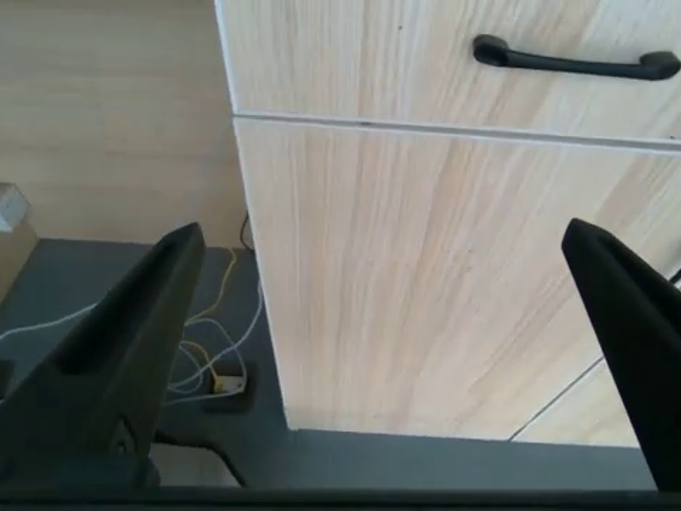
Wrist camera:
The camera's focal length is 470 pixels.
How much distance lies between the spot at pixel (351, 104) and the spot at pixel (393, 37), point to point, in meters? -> 0.060 meters
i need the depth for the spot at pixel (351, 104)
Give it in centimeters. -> 35.2 centimeters
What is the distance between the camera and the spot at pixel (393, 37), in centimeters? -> 30.8 centimeters
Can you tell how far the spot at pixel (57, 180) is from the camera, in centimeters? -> 112.0 centimeters
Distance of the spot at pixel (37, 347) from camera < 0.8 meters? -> no
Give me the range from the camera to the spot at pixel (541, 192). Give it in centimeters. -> 40.6 centimeters
